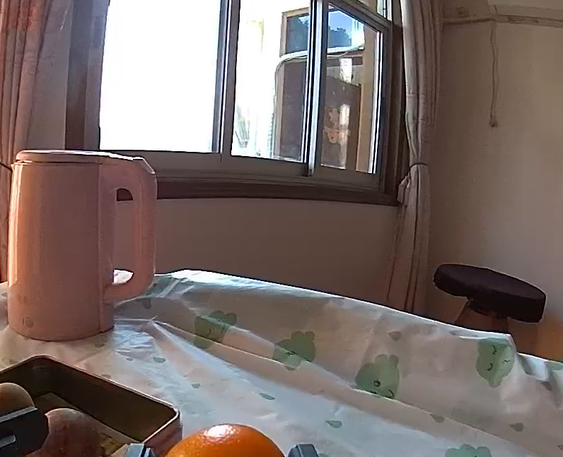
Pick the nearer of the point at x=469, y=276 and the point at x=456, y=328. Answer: the point at x=456, y=328
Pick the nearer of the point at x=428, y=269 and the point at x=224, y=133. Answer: the point at x=224, y=133
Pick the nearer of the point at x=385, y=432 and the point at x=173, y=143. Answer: the point at x=385, y=432
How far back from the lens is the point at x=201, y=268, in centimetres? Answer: 152 centimeters
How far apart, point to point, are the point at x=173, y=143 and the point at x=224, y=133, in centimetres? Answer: 20 centimeters
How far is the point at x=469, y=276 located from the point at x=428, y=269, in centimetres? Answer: 53 centimeters
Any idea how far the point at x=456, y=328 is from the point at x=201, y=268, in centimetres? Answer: 118 centimeters
